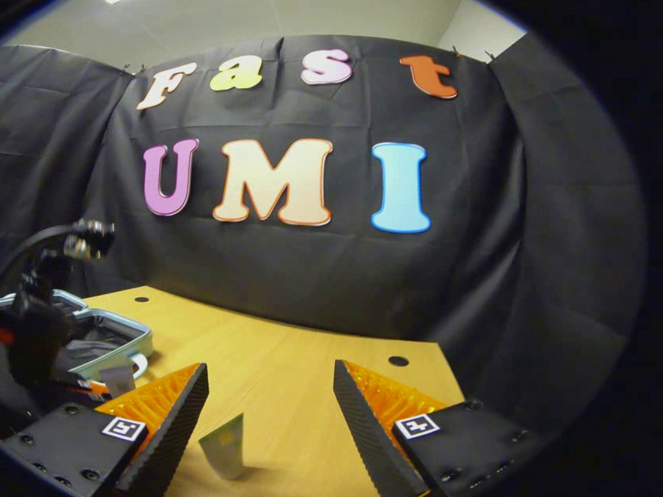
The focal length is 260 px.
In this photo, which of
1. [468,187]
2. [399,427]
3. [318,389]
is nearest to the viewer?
[399,427]

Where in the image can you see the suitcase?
(116, 342)

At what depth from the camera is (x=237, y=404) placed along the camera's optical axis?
0.344m

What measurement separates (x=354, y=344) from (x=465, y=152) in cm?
75.9

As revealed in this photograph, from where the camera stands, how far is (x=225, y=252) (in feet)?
2.459

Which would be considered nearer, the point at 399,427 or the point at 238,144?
the point at 399,427

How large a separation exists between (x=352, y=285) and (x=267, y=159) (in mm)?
511

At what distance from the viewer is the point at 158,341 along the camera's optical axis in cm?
47.1

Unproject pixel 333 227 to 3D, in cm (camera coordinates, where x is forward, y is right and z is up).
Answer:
(72.6, 0.6, 6.8)

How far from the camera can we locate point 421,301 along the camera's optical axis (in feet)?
2.370

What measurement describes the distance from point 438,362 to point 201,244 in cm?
83.2

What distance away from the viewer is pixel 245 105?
2.411ft

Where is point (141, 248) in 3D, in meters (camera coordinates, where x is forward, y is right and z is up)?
(0.766, -0.721, 0.006)

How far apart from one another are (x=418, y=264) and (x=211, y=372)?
2.046ft

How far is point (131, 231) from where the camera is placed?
2.504ft

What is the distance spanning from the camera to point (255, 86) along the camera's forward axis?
0.735 meters

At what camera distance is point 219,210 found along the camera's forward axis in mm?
738

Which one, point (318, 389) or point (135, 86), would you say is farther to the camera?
point (135, 86)
